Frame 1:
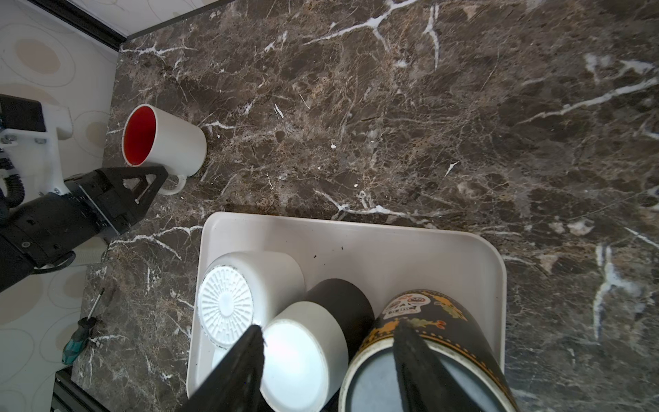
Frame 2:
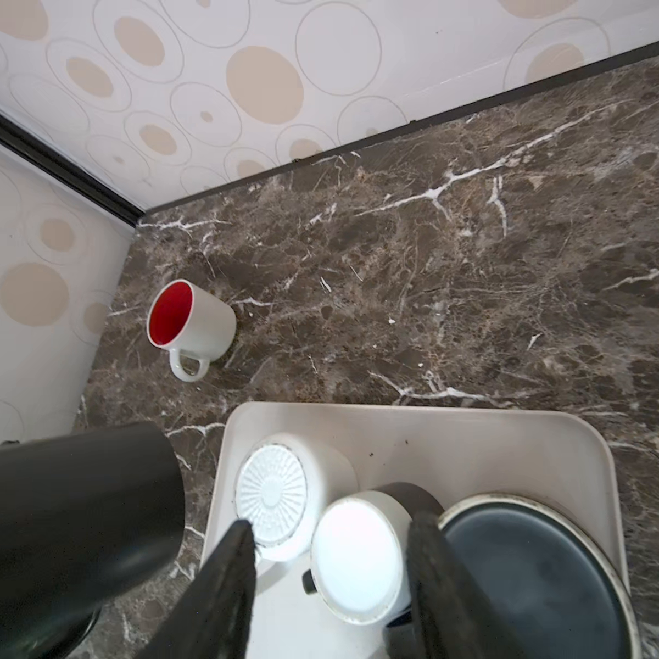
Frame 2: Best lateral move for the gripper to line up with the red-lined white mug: left.
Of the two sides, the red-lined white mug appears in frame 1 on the left.
